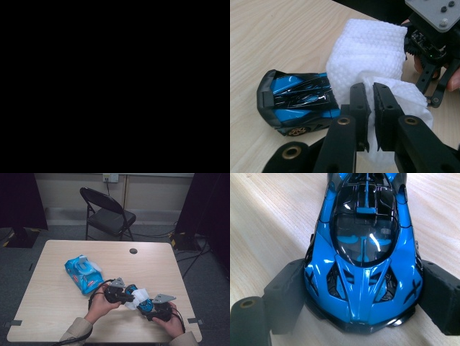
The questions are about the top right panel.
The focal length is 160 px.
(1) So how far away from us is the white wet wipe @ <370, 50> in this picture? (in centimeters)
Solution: 10.0 centimeters
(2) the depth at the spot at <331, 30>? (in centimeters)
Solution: 29.5 centimeters
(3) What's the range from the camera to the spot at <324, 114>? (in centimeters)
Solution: 16.0 centimeters
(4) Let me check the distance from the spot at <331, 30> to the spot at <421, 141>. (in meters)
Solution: 0.277 meters
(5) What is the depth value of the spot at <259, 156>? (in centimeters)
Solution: 14.9 centimeters
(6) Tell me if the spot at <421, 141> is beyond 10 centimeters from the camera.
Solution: no
